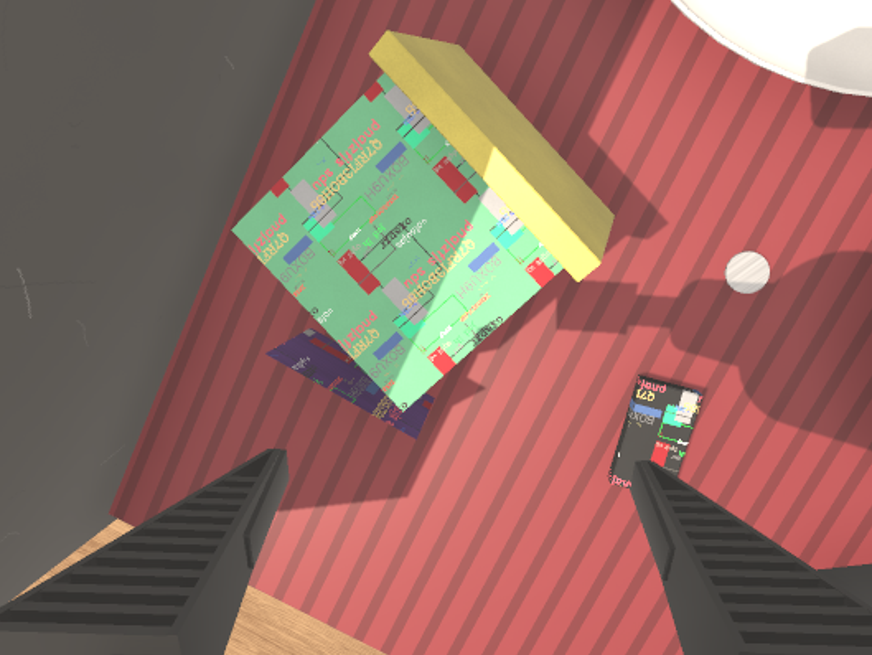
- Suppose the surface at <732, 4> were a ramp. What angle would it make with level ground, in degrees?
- 22 deg
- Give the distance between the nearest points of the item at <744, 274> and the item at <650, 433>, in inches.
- 2 inches
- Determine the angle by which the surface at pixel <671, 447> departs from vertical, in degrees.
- 90 deg
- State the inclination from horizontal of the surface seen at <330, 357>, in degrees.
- 90 deg
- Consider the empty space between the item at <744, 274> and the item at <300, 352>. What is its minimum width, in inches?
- 6 inches
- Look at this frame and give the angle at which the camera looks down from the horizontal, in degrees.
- 76 deg
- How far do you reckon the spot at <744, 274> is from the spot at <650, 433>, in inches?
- 3 inches
